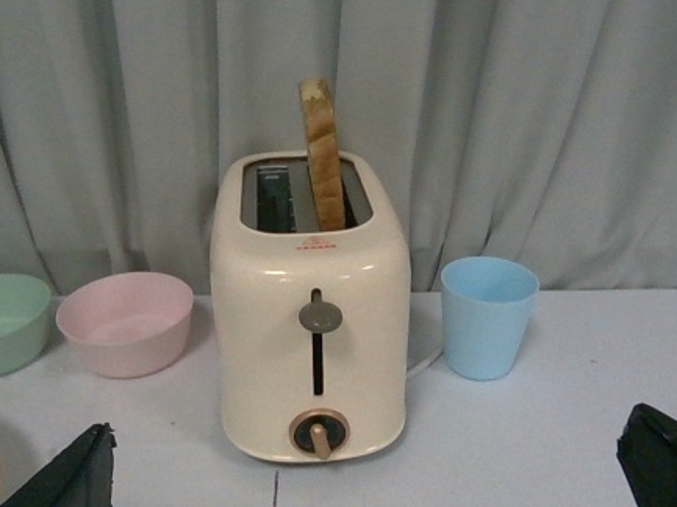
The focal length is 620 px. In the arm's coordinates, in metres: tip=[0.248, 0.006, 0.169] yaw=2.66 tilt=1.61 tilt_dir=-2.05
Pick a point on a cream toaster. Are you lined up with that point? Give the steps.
Cream toaster: pixel (310, 302)
Where the gripper would land, going straight down: below the picture
Offset right in the picture ≈ -0.001 m
Offset up in the picture ≈ 0.229 m
Picture right, in the arm's axes = (cos(yaw), sin(yaw)) = (cos(2.66), sin(2.66)) = (-0.886, 0.463)
Picture up, in the arm's axes = (-sin(yaw), cos(yaw)) = (-0.463, -0.886)
Move = offset right × picture right + offset up × picture up = -0.001 × (-0.886, 0.463) + 0.229 × (-0.463, -0.886) = (-0.105, -0.203) m
Target = tip + move = (0.248, 0.006) + (-0.105, -0.203) = (0.143, -0.197) m
Length of the move = √((-0.105)² + (-0.203)²) = 0.229 m
Lined up (within 0.02 m)? 0.229 ≥ 0.02, so no
